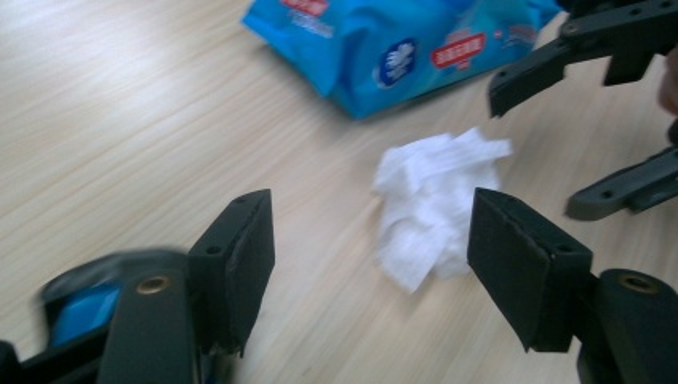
Okay, the blue wipes packet at (400, 48) versus the point at (494, 349): which one's closer to the camera? point at (494, 349)
Is it the crumpled white wipe at (430, 199) or the point at (91, 322) that's closer to the camera? point at (91, 322)
Is the point at (466, 63) more distant from the camera than 60 centimeters? No
How much distance separates the camera from the point at (31, 244), in cm? Digits only. 17.4
How far is the crumpled white wipe at (430, 199) from the blue wipes packet at (400, 48), in cm? Digits only. 9.7
Find the distance between the point at (389, 28) and the camera. Give it in cm. Digits only. 20.3
What depth would a depth sensor at the camera report for the point at (37, 223), in cm? Digits only. 18.0
So how far away from us is the point at (346, 108) in this picture, in cm? Digits only. 22.8
